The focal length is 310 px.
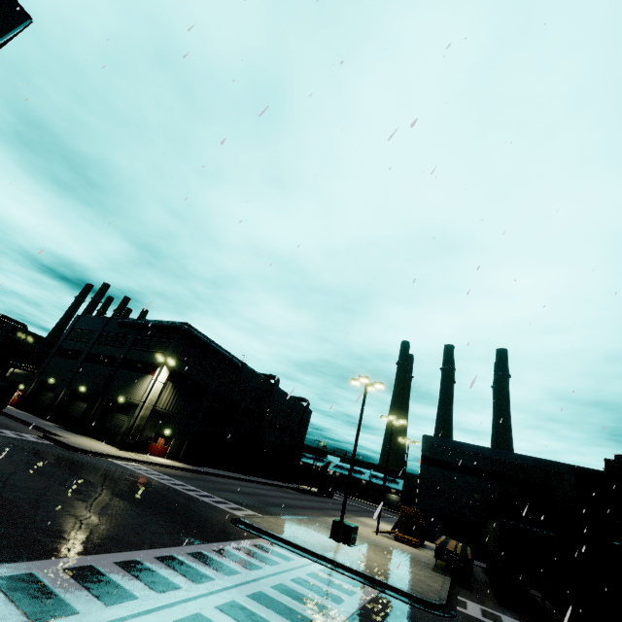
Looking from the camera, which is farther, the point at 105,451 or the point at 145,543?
the point at 105,451

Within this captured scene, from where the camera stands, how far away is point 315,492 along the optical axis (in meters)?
62.0

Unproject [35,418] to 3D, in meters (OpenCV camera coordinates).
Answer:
(-33.25, 12.96, 37.53)

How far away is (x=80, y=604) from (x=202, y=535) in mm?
7545

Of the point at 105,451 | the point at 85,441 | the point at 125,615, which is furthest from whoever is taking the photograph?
the point at 85,441

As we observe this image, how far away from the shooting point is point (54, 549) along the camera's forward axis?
805 cm

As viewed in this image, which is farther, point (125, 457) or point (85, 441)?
point (85, 441)

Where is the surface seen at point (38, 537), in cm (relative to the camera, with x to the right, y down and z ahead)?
(-737, 613, 841)

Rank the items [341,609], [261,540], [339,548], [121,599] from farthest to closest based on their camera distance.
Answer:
[339,548] → [261,540] → [341,609] → [121,599]

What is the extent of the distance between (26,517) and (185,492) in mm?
13274

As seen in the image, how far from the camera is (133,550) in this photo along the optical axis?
9.45m

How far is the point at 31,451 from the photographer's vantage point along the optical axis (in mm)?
19297

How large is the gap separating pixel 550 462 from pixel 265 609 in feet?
122

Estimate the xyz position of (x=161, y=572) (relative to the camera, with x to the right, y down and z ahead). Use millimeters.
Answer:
(-4107, 7211, 8562)

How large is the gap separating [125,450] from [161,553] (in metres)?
27.1

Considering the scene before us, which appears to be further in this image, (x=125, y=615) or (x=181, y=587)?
(x=181, y=587)

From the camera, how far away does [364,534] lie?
82.6 feet

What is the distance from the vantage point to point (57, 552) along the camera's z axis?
7.95m

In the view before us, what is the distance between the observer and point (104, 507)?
12.7 m

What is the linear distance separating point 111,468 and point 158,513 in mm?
10202

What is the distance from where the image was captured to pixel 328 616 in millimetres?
8984

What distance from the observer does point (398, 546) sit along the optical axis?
24.1 m

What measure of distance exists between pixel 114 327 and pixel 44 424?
47.1ft
